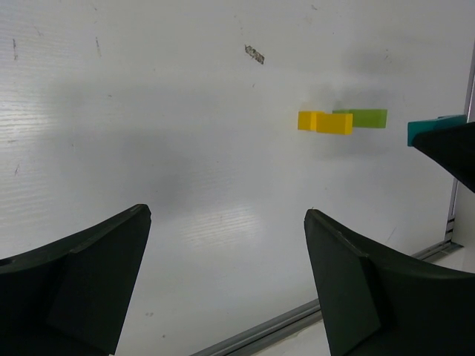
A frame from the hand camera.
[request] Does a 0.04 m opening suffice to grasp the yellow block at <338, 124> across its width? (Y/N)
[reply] Y
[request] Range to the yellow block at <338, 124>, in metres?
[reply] 0.359
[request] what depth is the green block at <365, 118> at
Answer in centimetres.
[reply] 39.8
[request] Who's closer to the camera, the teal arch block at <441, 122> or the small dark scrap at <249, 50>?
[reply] teal arch block
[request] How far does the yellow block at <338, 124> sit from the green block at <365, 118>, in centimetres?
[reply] 6.7
